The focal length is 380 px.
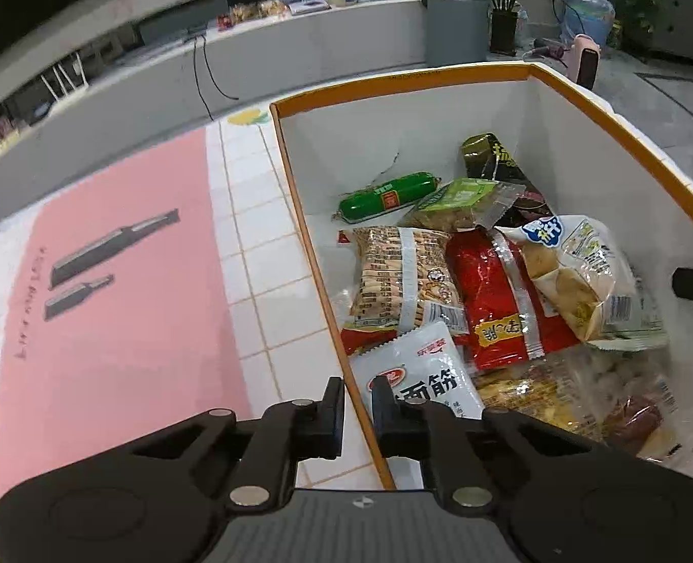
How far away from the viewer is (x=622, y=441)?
0.155 meters

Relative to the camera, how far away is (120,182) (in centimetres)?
39.9

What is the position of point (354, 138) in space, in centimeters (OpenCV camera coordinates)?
(0.5, -10.1, 25.6)

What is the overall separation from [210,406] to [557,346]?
214 millimetres

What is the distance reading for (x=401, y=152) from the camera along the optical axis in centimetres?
27.6

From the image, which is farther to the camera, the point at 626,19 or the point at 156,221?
the point at 626,19

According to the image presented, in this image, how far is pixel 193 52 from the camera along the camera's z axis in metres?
1.073

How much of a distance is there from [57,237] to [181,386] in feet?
0.983

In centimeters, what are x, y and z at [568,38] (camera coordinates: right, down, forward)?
(119.1, -134.9, 150.4)

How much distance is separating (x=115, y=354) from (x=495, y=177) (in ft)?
1.047

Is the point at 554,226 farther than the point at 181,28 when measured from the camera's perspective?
No

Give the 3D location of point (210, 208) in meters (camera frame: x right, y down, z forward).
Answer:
(-0.126, -0.068, 0.334)

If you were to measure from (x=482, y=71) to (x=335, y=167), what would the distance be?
13.3 cm

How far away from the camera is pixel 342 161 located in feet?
0.882

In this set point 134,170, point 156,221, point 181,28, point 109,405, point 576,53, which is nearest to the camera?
point 109,405

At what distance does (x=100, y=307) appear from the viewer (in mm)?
281

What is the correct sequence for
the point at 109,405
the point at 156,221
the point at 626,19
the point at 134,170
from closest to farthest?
the point at 109,405, the point at 156,221, the point at 134,170, the point at 626,19

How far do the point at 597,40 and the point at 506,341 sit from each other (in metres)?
2.179

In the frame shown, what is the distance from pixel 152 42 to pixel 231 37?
19.47 inches

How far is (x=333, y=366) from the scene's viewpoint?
0.751 feet

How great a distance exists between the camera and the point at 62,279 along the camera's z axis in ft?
1.023

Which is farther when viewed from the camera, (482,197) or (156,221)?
(156,221)

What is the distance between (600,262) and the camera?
0.174 m
